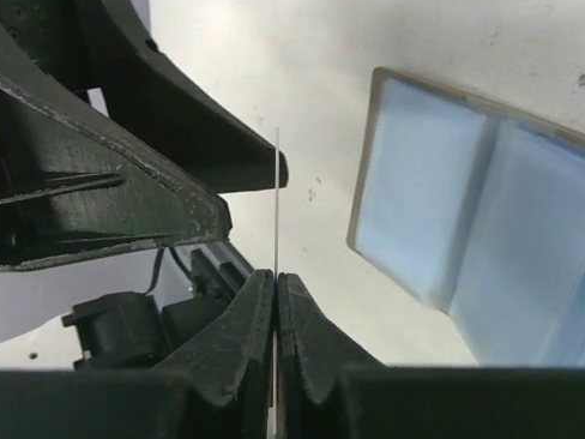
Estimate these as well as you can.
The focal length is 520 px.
> How far is the surface at <50, 431> from me, looking through this camera?
1. 3.1 cm
2. 4.5 cm
1. 3.1 cm
> I'd like the distance from the camera to the surface at <50, 230>.
1. 17.5 cm
2. 10.1 cm
1. 17.5 cm
> What is the depth separation between the surface at <176, 197> and the surface at <199, 29>, the farther of the two?
1. 53.5 cm
2. 32.3 cm
2. 32.3 cm
> If I'm looking through this camera, how far away is the surface at <498, 16>?
1. 9.3 cm
2. 20.4 cm
2. 20.4 cm
